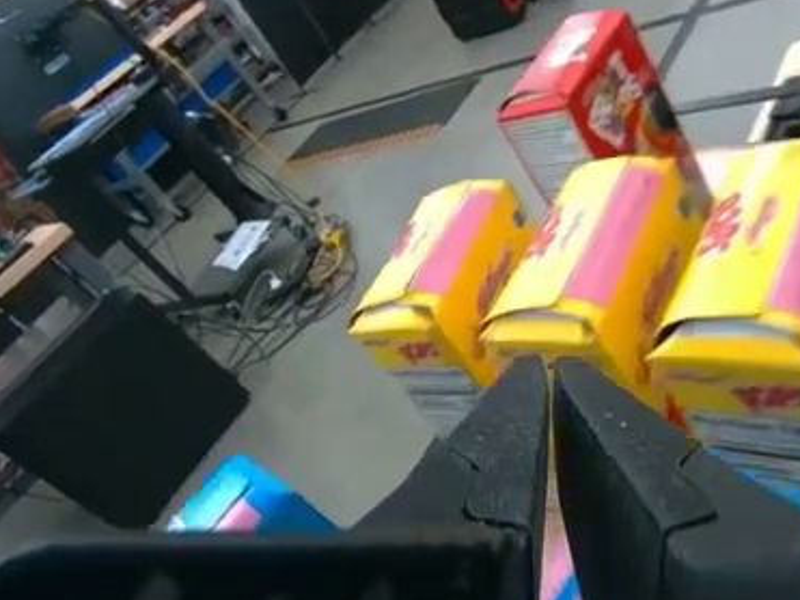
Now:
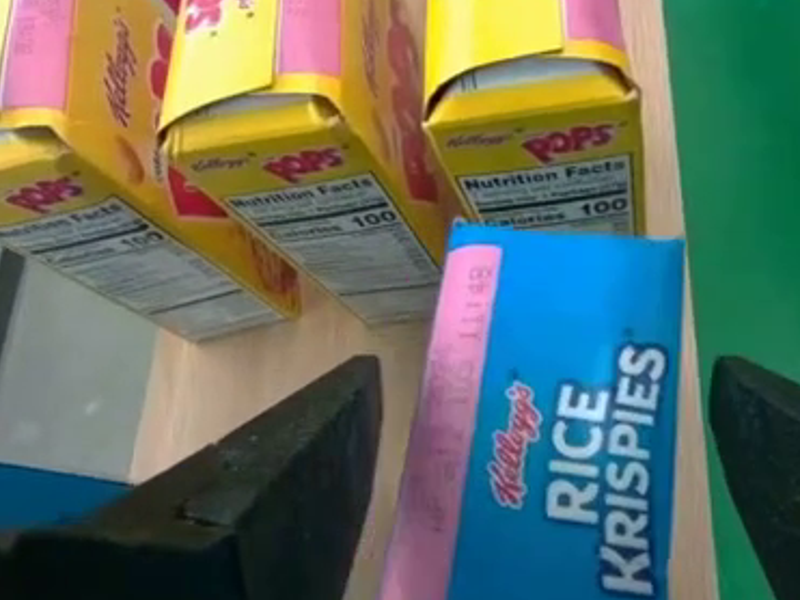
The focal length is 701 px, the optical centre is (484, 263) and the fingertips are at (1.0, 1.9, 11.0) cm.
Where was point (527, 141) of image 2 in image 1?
[734, 388]
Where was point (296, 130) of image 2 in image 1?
[566, 341]
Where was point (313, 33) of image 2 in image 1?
[599, 275]
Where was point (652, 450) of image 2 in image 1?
out of view
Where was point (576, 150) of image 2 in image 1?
[782, 406]
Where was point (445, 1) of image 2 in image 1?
[693, 264]
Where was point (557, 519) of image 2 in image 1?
out of view
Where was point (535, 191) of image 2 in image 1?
[755, 439]
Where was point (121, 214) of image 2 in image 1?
[462, 378]
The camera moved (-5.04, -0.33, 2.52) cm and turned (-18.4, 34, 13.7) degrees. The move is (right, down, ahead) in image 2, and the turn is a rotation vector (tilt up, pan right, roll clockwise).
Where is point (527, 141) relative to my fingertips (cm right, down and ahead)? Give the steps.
Match in image 1: (734, 388)
Lens distortion: small
With the camera's turn undone = (734, 388) rotated by (18.4, -34, -13.7) degrees = (299, 145)
Disparity in x = 299 - 527 = -228 px
Pixels from centre = 299 - 484 = -185 px
Depth = (focal length * move right - pixels from centre * move ahead) / disparity = (701 * (-5.04) - (-185) * 2.52) / (-228) = (-3533.04 - (-466.2)) / (-228) = -3066.84 / (-228) = 13.5 cm
Right of the camera = (x - centre x) * depth / focal length = (527 - 484) * 13.5 / 701 = 0.8 cm
Down from the camera = (y - centre y) * depth / focal length = (141 - 263) * 13.5 / 701 = -2.3 cm
Offset = (right, down, depth) - fingertips = (0.8, -2.3, 13.5) - (1.0, 1.9, 11.0) = (-0.2, -4.2, 2.5) cm
Between the fingers? no
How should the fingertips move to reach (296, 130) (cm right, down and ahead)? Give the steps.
Match in image 1: (566, 341)
Lens distortion: small
With the camera's turn undone = (566, 341) rotated by (18.4, -34, -13.7) degrees = (108, 136)
Disparity in x = 108 - 296 = -188 px
Pixels from centre = 108 - 484 = -376 px
Depth = (focal length * move right - pixels from centre * move ahead) / disparity = (701 * (-5.04) - (-376) * 2.52) / (-188) = (-3533.04 - (-947.52)) / (-188) = -2585.52 / (-188) = 13.8 cm
Right of the camera = (x - centre x) * depth / focal length = (296 - 484) * 13.8 / 701 = -3.7 cm
Down from the camera = (y - centre y) * depth / focal length = (130 - 263) * 13.8 / 701 = -2.6 cm
Offset = (right, down, depth) - fingertips = (-3.7, -2.6, 13.8) - (1.0, 1.9, 11.0) = (-4.7, -4.5, 2.8) cm
Between the fingers? no
